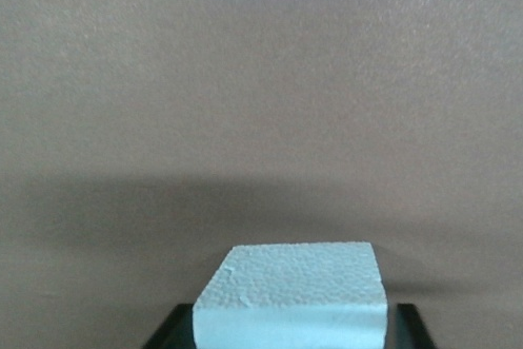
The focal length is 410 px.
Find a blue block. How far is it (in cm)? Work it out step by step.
Location: (288, 317)
Edges: (195, 336), (384, 336)
Span in the image = 384 - 195 = 189 px
True span ≈ 5.7 cm
Depth = focal length · true span / span in the image = 410 · 5.7 / 189 = 12.4 cm
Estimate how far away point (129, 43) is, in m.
0.165
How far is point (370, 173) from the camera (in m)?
0.171
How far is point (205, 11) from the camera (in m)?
0.162
